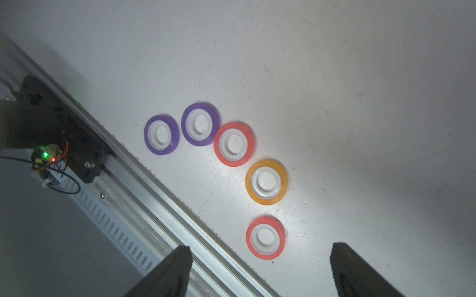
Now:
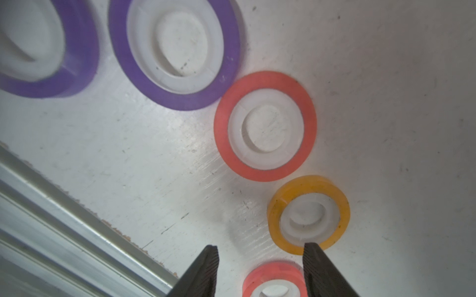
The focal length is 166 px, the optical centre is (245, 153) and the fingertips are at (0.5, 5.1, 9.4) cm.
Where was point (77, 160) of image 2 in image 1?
[173, 176]
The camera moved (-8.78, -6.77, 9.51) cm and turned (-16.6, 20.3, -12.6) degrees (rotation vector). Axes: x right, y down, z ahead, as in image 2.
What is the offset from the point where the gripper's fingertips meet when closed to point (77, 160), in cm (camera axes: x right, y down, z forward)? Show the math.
In image 1: (173, 176)
Lens distortion: small
With the camera's turn undone = (173, 176) rotated by (16.6, -20.3, 12.6) degrees = (85, 98)
Parallax in y = 98 - 160 = -62 px
Pixels from centre = 98 - 153 = -55 px
Depth = (focal length * move down - pixels from centre * move ahead) / parallax = (166 * (-6.77) - (-55) * 9.51) / (-62) = (-1123.82 - (-523.05)) / (-62) = -600.77 / (-62) = 9.7 cm
Right of the camera = (x - centre x) * depth / focal length = (77 - 245) * 9.7 / 166 = -9.8 cm
Down from the camera = (y - centre y) * depth / focal length = (160 - 153) * 9.7 / 166 = 0.4 cm
From the fingertips = (right, down, depth) - fingertips = (-9.8, 0.4, 9.7) - (0.5, 5.1, 9.4) = (-10.3, -4.7, 0.3) cm
Would closing now pinch that exact spot? no
